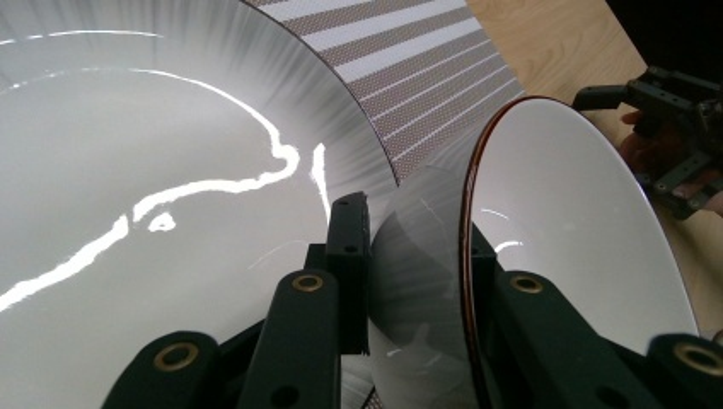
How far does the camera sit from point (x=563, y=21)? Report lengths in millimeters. 405 mm
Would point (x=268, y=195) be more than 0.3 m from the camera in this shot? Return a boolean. false
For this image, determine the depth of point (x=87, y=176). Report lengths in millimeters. 126 mm
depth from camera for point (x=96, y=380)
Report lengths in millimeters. 112 mm
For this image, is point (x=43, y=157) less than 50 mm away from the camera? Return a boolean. false
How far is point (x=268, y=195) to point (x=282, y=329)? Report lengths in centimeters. 10.2 cm
